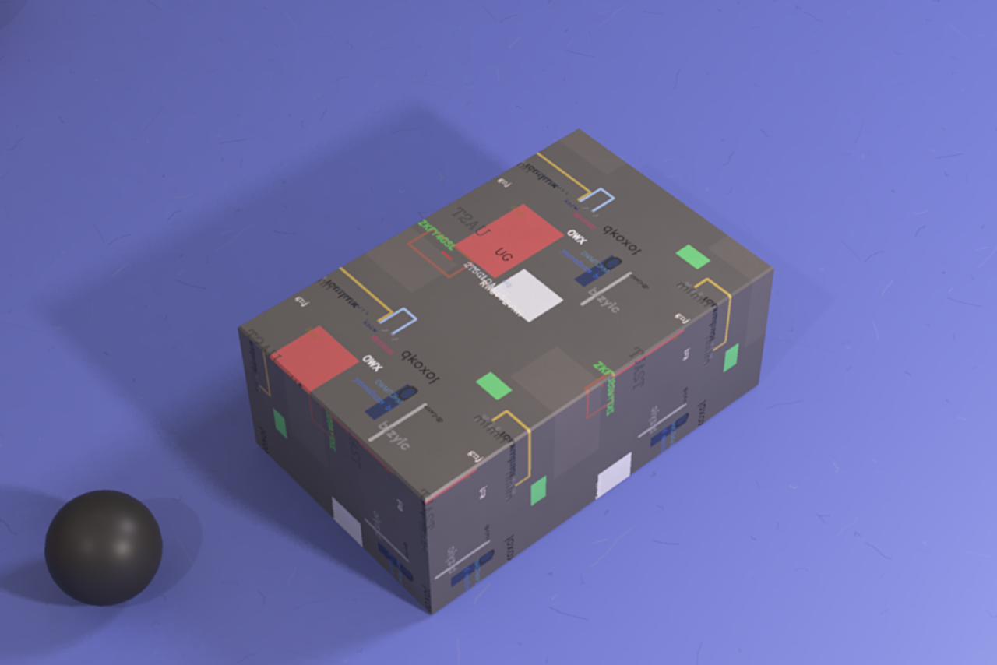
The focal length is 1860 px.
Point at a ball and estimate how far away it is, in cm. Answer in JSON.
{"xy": [103, 547], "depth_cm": 62.1}
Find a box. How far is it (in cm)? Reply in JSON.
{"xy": [505, 362], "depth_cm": 63.8}
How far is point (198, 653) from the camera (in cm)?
63.4
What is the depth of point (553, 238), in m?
0.680
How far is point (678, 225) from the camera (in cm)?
68.5
